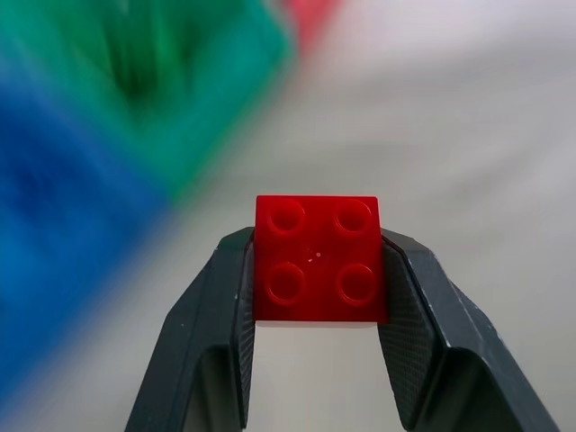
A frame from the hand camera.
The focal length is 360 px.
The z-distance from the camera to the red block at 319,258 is 8.7 cm.
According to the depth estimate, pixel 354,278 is 8.5 cm from the camera.
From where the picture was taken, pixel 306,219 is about 9.1 cm away.
